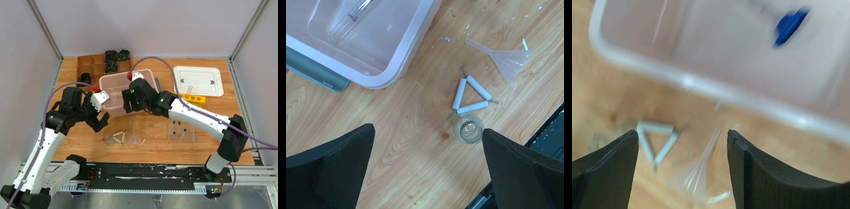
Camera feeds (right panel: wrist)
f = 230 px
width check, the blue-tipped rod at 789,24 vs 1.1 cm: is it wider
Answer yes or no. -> Yes
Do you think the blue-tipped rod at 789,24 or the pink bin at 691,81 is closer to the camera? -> pink bin
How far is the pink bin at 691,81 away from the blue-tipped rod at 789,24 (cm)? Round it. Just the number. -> 16
